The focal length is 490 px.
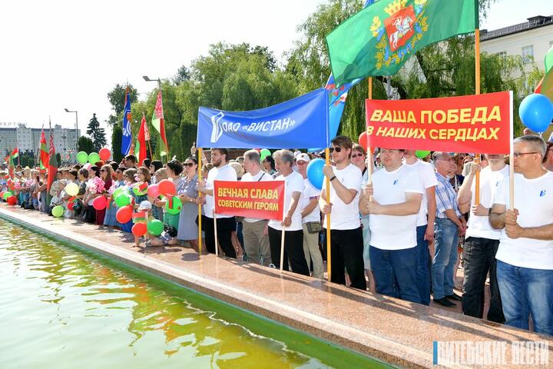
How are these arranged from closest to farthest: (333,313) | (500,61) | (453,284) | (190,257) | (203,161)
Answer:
(333,313), (453,284), (190,257), (203,161), (500,61)

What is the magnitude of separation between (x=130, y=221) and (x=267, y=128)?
5480mm

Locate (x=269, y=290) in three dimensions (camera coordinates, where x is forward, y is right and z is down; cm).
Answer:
(584, -9, 128)

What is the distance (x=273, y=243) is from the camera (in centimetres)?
709

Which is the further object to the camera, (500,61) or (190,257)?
(500,61)

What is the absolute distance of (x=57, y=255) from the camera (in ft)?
31.9

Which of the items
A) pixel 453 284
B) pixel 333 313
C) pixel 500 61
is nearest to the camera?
pixel 333 313

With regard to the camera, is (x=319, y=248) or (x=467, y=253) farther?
(x=319, y=248)

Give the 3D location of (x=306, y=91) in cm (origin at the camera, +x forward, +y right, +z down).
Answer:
(2453, 153, -470)

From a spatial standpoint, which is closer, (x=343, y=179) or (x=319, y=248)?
(x=343, y=179)

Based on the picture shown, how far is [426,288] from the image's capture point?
575 cm

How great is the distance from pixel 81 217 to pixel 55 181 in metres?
1.89

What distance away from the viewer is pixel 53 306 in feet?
21.1

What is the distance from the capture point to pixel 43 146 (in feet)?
58.3

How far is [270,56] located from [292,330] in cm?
7109

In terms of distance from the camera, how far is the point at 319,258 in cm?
684

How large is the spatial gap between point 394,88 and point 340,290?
1903cm

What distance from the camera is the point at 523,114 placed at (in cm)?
545

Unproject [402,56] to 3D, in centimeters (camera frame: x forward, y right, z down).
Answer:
(535, 138, -141)

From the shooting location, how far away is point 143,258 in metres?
8.06

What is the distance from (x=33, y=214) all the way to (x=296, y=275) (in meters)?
12.3

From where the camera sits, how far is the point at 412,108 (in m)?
5.00

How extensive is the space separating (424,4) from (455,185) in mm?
3717
